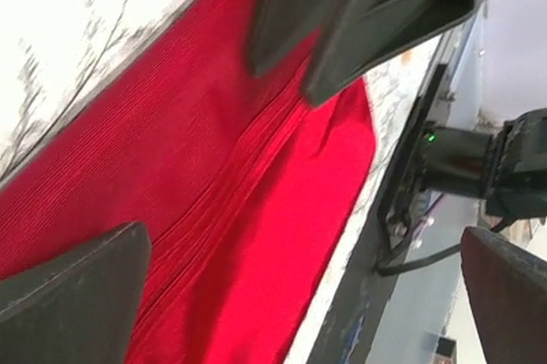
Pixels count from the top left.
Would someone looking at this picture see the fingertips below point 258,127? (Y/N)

Y

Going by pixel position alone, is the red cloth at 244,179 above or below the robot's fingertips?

above

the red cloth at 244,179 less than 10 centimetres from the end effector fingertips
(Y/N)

Y

